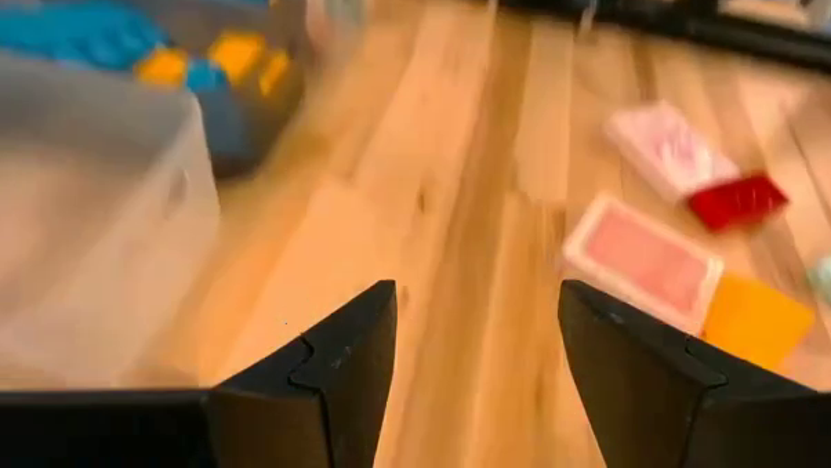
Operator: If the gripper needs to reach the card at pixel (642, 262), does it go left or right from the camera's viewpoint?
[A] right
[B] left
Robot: A
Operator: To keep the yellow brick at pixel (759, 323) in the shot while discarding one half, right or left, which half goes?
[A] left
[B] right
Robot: A
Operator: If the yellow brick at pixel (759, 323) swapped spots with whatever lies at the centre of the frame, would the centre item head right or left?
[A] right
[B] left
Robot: A
